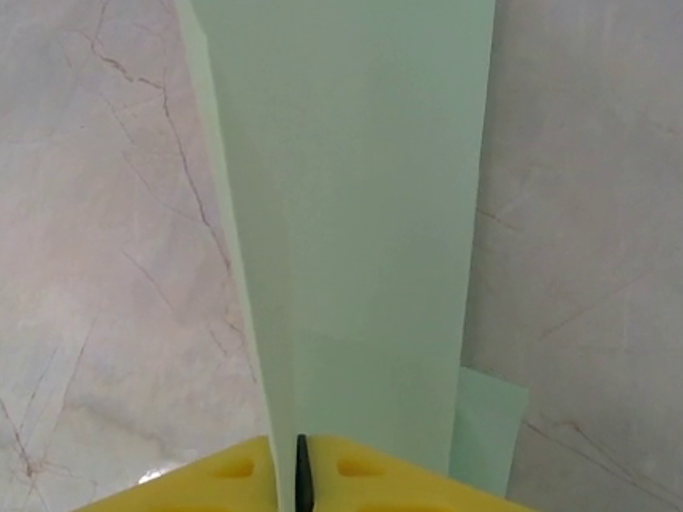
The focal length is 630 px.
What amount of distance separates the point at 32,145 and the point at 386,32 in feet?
0.357

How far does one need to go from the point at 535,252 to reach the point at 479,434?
0.119 feet

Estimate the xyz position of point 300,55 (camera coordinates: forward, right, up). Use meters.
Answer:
(0.156, -0.010, 0.051)

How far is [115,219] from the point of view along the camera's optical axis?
16.0cm

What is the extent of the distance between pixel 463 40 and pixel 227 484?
11.2 centimetres

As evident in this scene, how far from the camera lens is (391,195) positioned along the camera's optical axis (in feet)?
0.451

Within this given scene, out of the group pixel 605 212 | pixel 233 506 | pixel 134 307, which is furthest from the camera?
pixel 134 307

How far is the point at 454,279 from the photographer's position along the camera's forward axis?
12.8 cm

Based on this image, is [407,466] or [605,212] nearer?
[407,466]

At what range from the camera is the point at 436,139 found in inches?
5.45

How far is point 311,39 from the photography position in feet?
0.514

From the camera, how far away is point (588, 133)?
13.0cm

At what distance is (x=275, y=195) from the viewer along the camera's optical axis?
0.479 ft

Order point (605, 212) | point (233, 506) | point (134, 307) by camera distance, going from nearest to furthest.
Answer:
point (233, 506) → point (605, 212) → point (134, 307)

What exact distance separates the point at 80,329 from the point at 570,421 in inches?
4.42

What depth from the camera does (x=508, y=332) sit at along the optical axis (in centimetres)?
12.3

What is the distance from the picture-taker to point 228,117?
158mm

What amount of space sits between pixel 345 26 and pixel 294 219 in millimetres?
52

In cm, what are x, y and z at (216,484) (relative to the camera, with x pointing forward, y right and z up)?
(7.4, -1.5, -2.7)

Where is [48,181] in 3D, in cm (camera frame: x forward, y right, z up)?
(17.2, -8.4, 2.1)

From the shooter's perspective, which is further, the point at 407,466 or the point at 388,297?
the point at 388,297

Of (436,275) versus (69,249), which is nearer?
(436,275)

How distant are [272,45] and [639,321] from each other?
107mm
